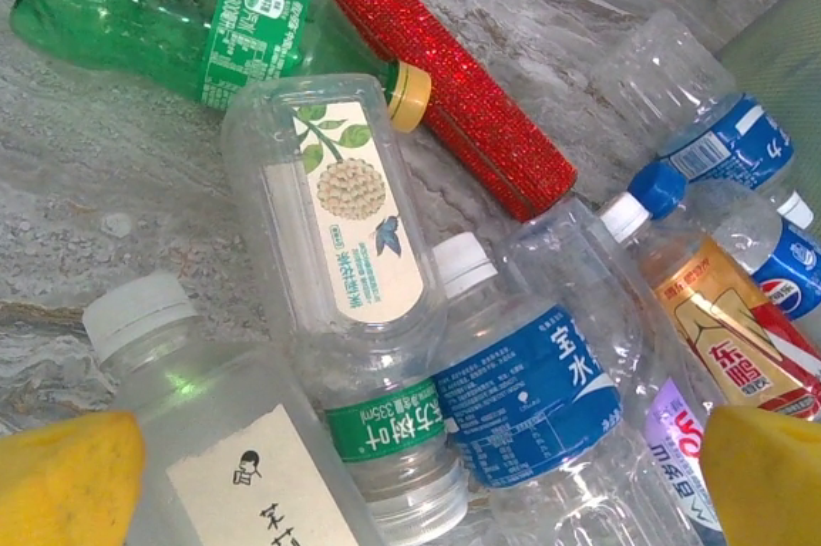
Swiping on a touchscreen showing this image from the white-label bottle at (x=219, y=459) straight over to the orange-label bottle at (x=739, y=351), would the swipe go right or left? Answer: right
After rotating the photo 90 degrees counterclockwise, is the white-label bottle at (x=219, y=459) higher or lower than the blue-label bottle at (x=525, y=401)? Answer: lower
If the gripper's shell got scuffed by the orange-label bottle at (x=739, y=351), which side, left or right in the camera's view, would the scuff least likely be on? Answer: left
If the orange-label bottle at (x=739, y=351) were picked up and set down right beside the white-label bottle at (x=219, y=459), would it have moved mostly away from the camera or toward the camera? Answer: toward the camera
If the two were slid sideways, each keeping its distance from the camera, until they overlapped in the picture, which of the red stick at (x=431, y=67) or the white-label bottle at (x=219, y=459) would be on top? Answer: the white-label bottle
